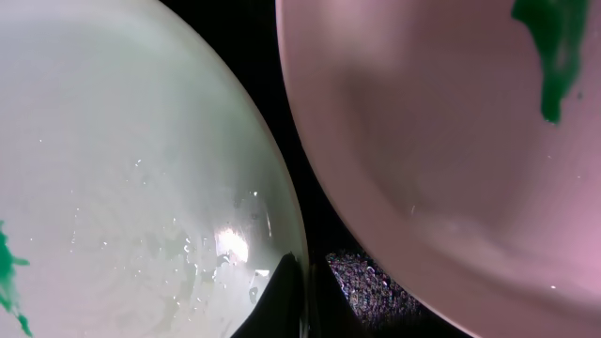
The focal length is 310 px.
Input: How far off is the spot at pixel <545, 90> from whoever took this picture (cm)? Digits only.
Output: 7.7
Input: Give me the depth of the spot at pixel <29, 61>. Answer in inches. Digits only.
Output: 4.0
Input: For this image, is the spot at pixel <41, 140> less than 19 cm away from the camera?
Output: yes
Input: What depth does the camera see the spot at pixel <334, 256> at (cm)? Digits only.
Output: 10.2
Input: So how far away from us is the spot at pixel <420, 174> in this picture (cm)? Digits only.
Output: 9.1
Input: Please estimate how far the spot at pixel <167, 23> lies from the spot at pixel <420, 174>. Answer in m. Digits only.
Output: 0.088
